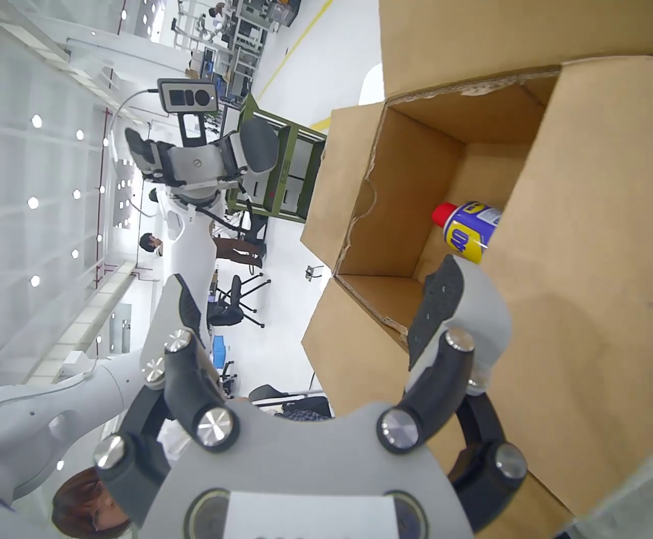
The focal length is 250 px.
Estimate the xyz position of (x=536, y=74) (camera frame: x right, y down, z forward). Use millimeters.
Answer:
(148, -126, 145)

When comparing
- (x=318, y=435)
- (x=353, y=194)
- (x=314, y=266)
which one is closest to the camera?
(x=318, y=435)

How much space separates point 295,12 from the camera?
3.41 metres

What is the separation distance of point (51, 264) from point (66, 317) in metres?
1.06

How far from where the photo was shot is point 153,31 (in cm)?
486.7

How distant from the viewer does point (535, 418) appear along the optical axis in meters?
0.13

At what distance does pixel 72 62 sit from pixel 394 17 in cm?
694.0

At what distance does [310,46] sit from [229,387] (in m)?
4.87

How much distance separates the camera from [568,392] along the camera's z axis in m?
0.12

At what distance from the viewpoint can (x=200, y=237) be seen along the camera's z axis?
40.3 centimetres

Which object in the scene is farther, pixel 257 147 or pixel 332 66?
pixel 332 66

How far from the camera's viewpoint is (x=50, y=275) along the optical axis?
425.5cm

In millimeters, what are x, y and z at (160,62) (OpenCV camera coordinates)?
(-3195, -4096, 4661)

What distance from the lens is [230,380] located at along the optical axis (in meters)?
3.83

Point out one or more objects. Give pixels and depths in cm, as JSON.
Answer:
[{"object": "shiny red plastic cap", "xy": [444, 213], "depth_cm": 31.2}]

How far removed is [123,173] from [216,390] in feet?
23.53

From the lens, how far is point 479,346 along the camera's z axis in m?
0.08

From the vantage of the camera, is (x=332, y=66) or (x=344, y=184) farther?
(x=332, y=66)
